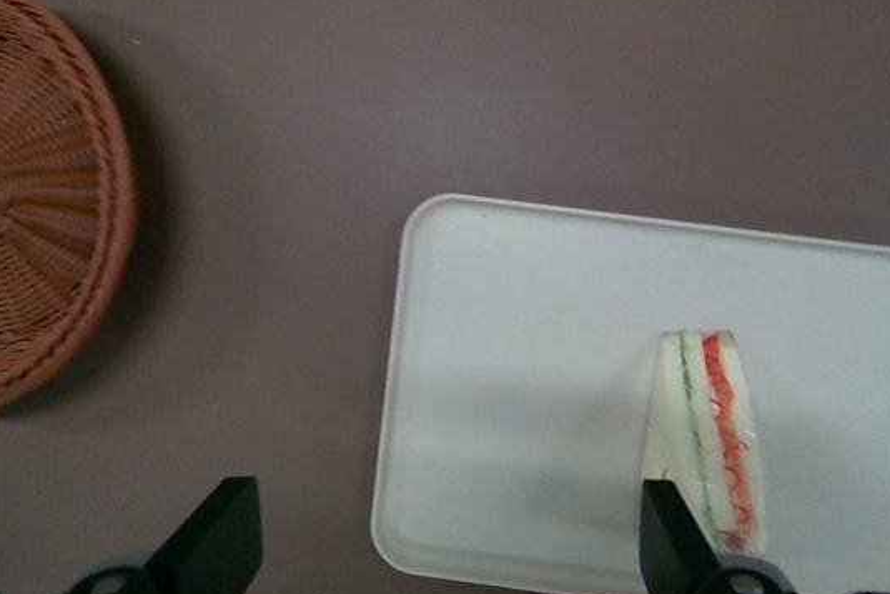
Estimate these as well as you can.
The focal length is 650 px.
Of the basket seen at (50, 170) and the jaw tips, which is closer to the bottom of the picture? the jaw tips
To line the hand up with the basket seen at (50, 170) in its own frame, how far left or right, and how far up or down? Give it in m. 0.295 m left; 0.080 m up
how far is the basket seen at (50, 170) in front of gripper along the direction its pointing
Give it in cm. 29.3 cm
